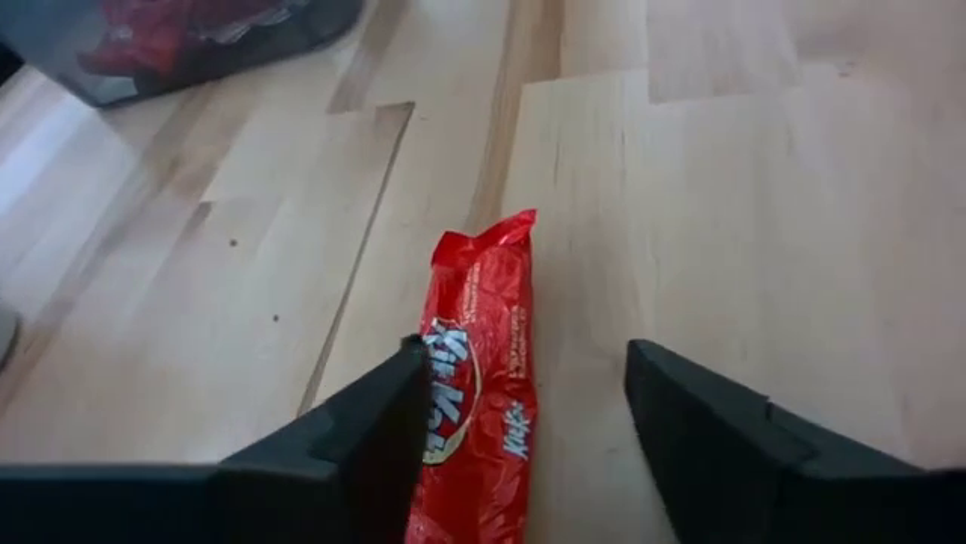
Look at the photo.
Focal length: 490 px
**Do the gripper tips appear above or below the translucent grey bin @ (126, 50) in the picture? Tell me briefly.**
In the picture, the gripper tips are below the translucent grey bin @ (126, 50).

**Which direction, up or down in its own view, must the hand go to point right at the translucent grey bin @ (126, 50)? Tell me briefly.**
Move the hand up.

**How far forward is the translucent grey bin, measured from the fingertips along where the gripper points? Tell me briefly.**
Roughly 17.4 cm ahead of the tips.

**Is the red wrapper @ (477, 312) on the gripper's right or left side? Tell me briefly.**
Looks like left.

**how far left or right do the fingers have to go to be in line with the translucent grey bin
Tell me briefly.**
Probably 19.5 cm to the left.

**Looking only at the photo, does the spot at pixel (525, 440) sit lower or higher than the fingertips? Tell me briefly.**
The spot at pixel (525, 440) is lower in the photo.

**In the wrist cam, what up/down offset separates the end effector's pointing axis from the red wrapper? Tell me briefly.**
Around 1.4 cm up, I think.

